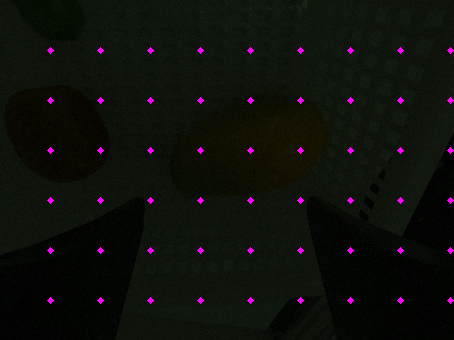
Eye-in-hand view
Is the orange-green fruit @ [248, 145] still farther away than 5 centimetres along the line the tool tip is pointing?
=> No.
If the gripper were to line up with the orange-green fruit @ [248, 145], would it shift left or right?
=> Right.
